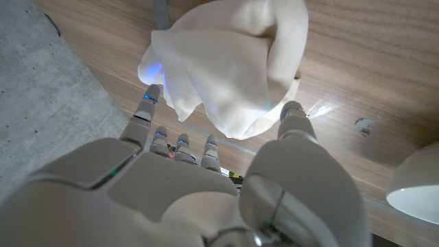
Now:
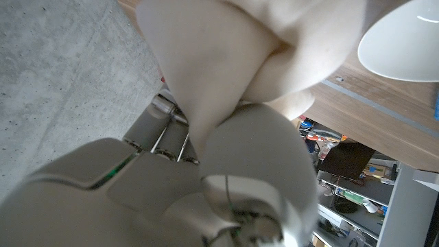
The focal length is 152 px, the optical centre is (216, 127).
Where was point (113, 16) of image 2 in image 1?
[112, 119]
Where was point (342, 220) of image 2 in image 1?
out of view
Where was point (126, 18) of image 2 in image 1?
[125, 117]
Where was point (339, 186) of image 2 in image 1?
out of view
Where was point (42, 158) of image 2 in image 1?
out of view
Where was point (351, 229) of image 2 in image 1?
out of view
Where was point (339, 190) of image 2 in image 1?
out of view
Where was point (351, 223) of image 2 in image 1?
out of view
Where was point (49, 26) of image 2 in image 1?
[36, 145]
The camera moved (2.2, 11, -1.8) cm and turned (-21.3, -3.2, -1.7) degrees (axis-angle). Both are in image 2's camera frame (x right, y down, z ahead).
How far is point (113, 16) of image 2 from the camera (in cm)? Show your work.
In image 1: (112, 119)
Lens distortion: small, but non-square pixels can throw off triangulation
Depth ≈ 47.0 cm
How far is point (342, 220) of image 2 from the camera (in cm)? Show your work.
In image 1: out of view, so can't triangulate
Depth ≈ 177.8 cm
